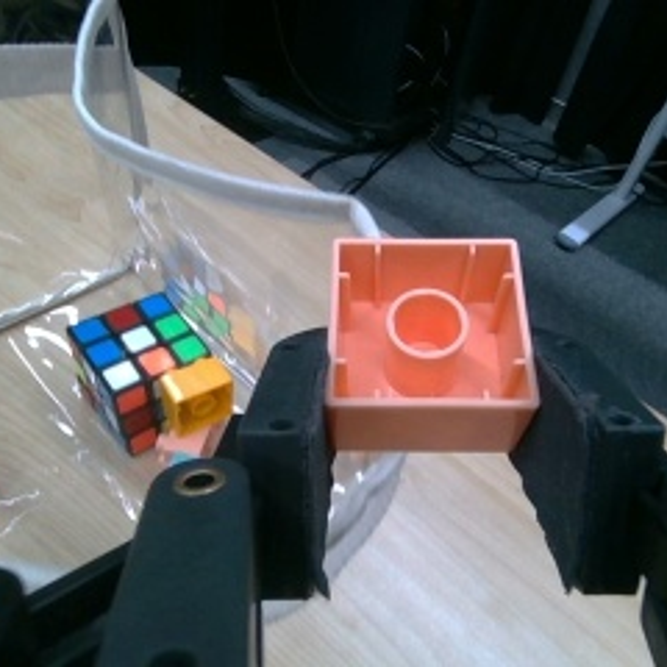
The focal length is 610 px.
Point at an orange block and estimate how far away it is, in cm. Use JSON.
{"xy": [429, 379], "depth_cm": 9.7}
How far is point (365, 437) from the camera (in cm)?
9.5
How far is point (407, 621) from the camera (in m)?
0.306
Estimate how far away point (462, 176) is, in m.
1.857
